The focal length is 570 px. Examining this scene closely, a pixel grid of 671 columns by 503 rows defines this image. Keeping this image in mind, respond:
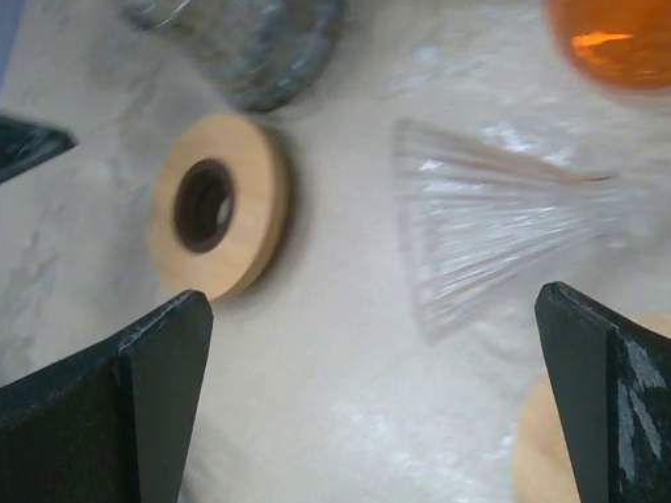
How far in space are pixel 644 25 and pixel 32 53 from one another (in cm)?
62.8

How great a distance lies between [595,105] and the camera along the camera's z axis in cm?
24.6

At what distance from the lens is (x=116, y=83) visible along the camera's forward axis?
1.685ft

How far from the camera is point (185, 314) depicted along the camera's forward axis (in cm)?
13.2

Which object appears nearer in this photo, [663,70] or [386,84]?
[663,70]

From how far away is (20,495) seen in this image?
70 mm

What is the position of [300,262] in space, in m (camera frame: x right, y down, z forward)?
(-0.020, 0.006, 0.341)

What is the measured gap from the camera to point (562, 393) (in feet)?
0.40

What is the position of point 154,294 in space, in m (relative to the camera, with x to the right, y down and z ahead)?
(-0.132, 0.032, 0.426)

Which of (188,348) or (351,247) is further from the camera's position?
(351,247)

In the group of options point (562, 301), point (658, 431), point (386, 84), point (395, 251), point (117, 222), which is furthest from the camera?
point (117, 222)

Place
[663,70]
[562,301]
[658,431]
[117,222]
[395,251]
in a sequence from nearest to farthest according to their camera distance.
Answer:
[658,431] → [562,301] → [663,70] → [395,251] → [117,222]

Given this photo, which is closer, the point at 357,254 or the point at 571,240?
the point at 571,240

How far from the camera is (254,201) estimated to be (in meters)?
0.34

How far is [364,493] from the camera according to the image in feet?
0.94

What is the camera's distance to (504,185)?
0.875 ft

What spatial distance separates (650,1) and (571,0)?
0.04 metres

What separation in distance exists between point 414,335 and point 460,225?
0.195 ft

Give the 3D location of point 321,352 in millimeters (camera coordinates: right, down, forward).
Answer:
(-8, 57, 319)

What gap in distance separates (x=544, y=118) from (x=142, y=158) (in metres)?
0.33

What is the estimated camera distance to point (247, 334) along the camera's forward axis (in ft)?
1.17

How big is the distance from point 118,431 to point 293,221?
25.8 cm

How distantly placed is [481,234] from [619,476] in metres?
0.18
